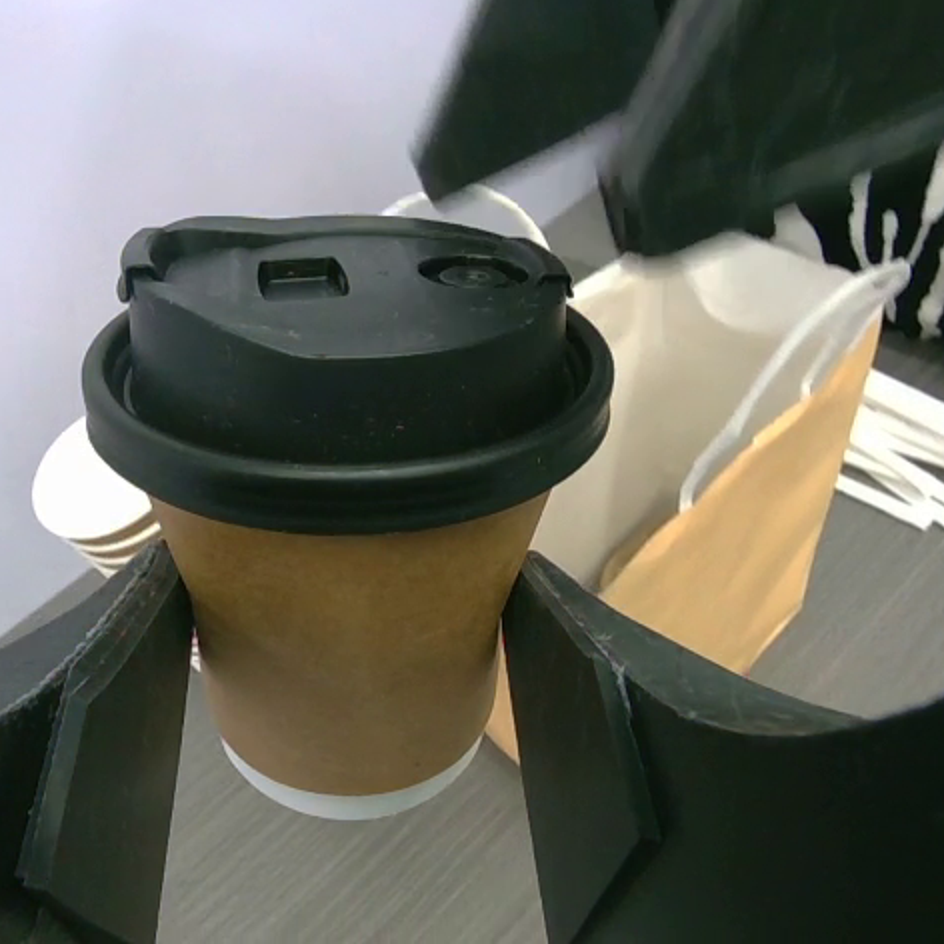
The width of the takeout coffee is 6.8 cm.
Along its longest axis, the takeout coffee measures 10.2 cm.
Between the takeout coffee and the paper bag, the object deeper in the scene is the paper bag.
